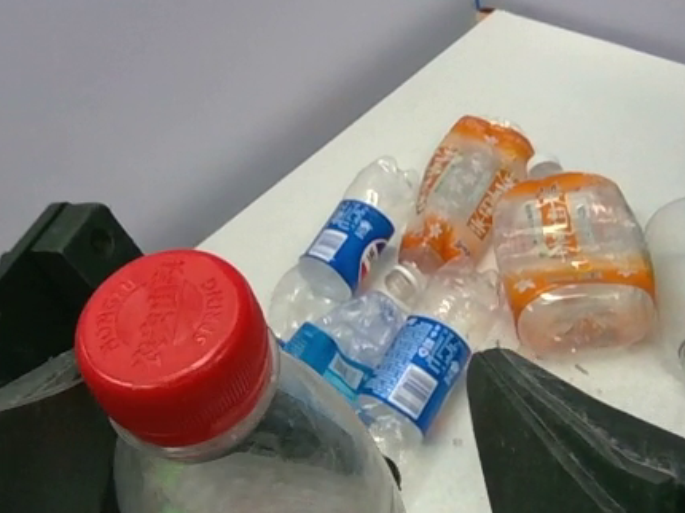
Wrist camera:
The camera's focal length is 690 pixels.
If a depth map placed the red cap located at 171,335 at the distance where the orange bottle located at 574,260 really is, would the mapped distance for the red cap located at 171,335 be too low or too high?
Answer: Too high.
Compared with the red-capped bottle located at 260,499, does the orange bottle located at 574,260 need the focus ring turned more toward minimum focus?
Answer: No.
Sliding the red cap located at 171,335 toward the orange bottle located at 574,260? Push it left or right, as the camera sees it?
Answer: Right.
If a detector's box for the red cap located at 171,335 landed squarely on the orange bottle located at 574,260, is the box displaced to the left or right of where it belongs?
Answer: Right.
